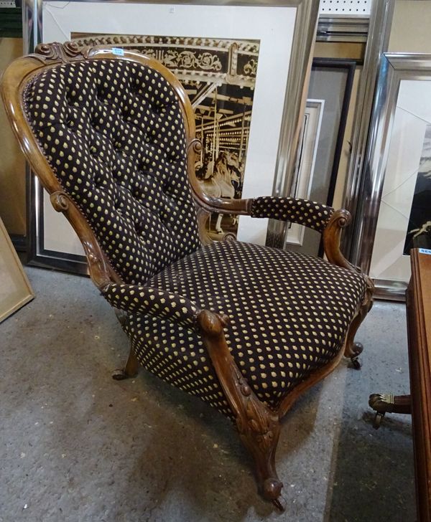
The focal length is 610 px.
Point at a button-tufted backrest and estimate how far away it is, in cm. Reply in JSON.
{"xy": [119, 158], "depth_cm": 167.7}
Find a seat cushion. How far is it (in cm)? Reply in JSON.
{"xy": [260, 316], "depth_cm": 146.3}
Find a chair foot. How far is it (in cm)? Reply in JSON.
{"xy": [262, 447], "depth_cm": 138.1}
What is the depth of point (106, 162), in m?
1.622
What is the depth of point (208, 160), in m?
2.194
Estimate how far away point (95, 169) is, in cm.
155.8
